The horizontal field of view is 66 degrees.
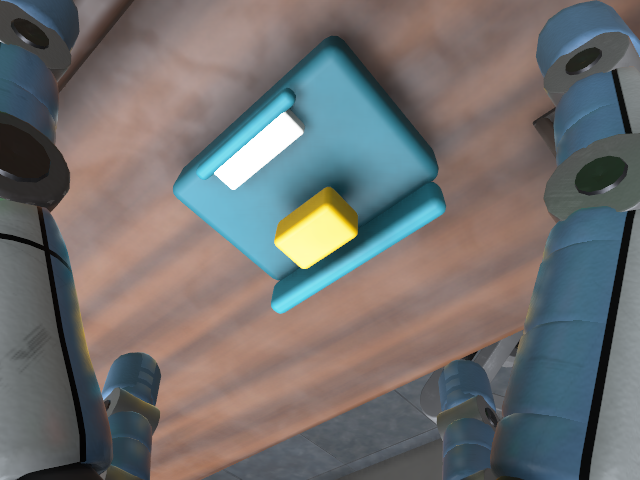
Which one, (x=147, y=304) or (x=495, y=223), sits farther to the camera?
(x=147, y=304)

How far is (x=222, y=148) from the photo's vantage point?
21.6cm

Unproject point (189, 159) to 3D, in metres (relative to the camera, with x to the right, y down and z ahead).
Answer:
(-0.069, -0.043, 0.258)

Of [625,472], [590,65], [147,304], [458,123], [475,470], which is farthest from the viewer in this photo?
[147,304]

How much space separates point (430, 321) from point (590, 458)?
0.930 ft

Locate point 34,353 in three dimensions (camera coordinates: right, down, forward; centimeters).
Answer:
(-2.7, 1.1, 4.7)

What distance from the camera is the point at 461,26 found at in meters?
0.212

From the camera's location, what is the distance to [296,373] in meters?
0.359

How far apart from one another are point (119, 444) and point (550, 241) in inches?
4.28

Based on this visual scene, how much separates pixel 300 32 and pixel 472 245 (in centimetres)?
15.0

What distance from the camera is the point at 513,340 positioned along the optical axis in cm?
49.6

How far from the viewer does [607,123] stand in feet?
0.218

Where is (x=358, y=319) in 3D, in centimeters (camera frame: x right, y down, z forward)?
(2.5, 5.2, 32.2)

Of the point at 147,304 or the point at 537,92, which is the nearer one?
the point at 537,92

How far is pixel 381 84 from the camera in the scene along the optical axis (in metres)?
0.229

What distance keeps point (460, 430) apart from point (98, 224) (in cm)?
23.8

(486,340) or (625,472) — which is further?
(486,340)

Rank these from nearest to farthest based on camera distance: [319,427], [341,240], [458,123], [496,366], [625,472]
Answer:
[625,472] < [341,240] < [458,123] < [496,366] < [319,427]

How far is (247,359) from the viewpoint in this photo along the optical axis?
35.3 centimetres

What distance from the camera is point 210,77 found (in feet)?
0.760

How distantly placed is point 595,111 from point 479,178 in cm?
19.2

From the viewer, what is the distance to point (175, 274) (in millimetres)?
308

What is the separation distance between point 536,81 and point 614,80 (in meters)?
0.170
